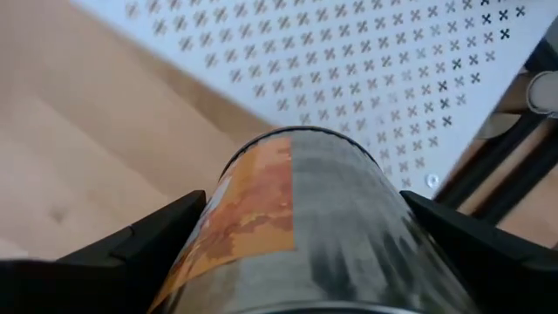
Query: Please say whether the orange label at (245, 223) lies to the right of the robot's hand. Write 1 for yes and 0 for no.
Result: 0
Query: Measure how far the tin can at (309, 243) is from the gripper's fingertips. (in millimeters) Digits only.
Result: 53
